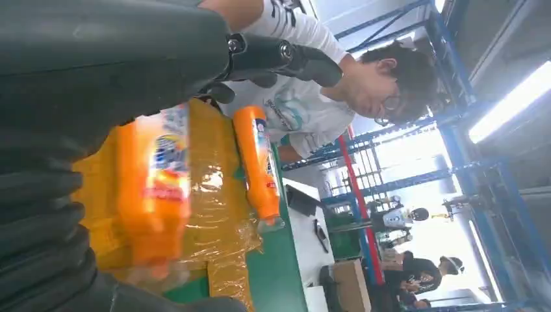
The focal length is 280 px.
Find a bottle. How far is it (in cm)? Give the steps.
Pixel: (249, 117)
Endpoints: (247, 107), (270, 230)
Apparent span = sqrt((270 - 247)^2 + (230 - 107)^2) = 125 px
Actual span: about 27.6 cm
Distance = focal length * actual span / apparent span = 280 * 27.6 / 125 = 61.8 cm
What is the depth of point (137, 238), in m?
0.322
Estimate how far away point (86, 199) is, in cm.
29.3
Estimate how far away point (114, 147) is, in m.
0.342
